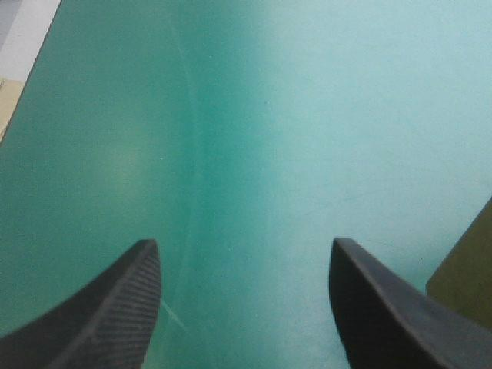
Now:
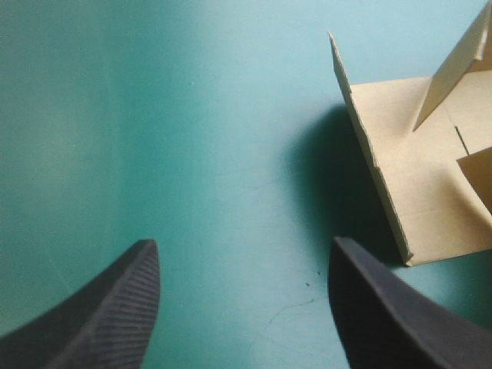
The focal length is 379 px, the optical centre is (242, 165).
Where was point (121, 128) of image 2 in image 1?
[205, 141]
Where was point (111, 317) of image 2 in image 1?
on the gripper
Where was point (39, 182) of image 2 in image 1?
[132, 187]
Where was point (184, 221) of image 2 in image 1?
[260, 231]
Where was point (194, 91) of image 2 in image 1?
[273, 107]
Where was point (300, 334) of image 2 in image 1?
hidden
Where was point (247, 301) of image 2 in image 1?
[321, 317]
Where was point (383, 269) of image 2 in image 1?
on the gripper
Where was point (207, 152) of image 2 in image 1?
[284, 167]
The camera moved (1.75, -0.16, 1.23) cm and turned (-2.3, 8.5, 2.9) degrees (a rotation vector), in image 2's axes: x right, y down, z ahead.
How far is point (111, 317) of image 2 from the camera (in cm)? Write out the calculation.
Match in image 1: it moves with the camera, so can't triangulate
Depth ≈ 8.1 cm
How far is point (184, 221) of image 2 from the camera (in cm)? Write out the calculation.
Match in image 1: (260, 231)
Lens distortion: small
Corrected for the turn = (260, 231) rotated by (2.3, -8.5, -2.9) degrees = (207, 216)
Parallax in x = 207 - 184 = 23 px
Pixels from centre = 207 - 242 = -35 px
Depth = (focal length × move right - pixels from centre × move ahead) / parallax = (379 × 1.75 - (-35) × 1.23) / 23 = (663.25 - (-43.05)) / 23 = 706.3 / 23 = 30.7 cm
